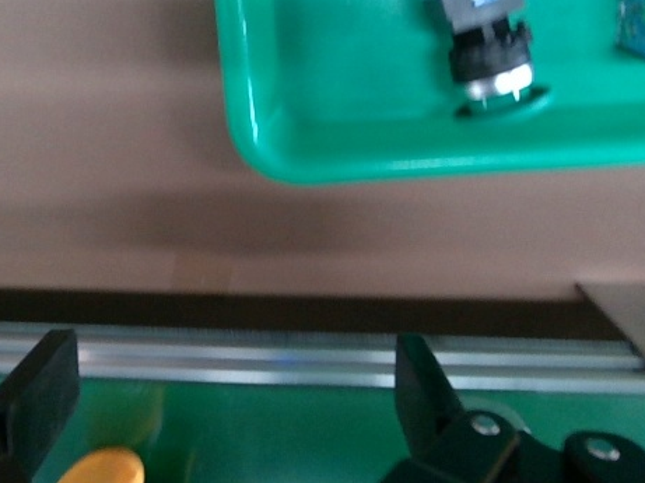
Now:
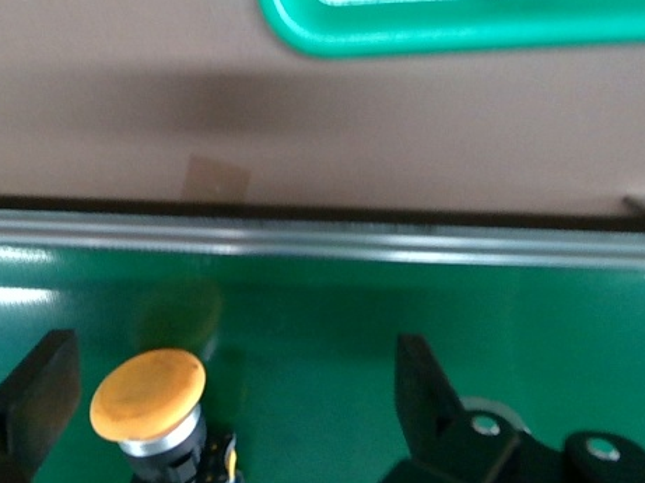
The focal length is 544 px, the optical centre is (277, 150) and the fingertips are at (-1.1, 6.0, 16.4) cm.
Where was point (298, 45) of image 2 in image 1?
[272, 174]
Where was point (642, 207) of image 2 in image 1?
[589, 297]
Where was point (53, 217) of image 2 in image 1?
[24, 332]
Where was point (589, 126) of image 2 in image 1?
[544, 226]
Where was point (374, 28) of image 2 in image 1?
[343, 159]
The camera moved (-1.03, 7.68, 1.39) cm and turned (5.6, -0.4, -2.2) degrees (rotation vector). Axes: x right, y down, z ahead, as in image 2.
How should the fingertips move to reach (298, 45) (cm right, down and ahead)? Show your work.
In image 1: (272, 174)
Lens distortion: small
With the camera's turn undone = (272, 174) rotated by (-5.6, 0.4, 2.2) degrees = (274, 228)
Parallax in y = 228 - 45 = 183 px
Pixels from centre = 228 - 150 = 78 px
Depth = (focal length * move down - pixels from centre * move ahead) / parallax = (544 * 7.68 - 78 * 1.39) / 183 = (4177.92 - 108.42) / 183 = 4069.5 / 183 = 22.2 cm
Right of the camera = (x - centre x) * depth / focal length = (298 - 277) * 22.2 / 544 = 0.9 cm
Down from the camera = (y - centre y) * depth / focal length = (45 - 150) * 22.2 / 544 = -4.3 cm
From the fingertips = (right, down, depth) - fingertips = (0.9, -4.3, 22.2) - (-1.1, 6.0, 16.4) = (2.0, -10.3, 5.8) cm
Between the fingers? no
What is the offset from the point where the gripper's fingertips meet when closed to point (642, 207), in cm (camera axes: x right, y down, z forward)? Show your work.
In image 1: (589, 297)
Lens distortion: small
With the camera's turn undone = (589, 297) rotated by (-5.6, 0.4, 2.2) degrees = (597, 369)
Parallax in y = 369 - 207 = 162 px
Pixels from centre = 369 - 150 = 219 px
Depth = (focal length * move down - pixels from centre * move ahead) / parallax = (544 * 7.68 - 219 * 1.39) / 162 = (4177.92 - 304.41) / 162 = 3873.51 / 162 = 23.9 cm
Right of the camera: about 16.2 cm
Down from the camera: about 2.6 cm
From the fingertips = (right, down, depth) - fingertips = (16.2, 2.6, 23.9) - (-1.1, 6.0, 16.4) = (17.3, -3.4, 7.5) cm
Between the fingers? no
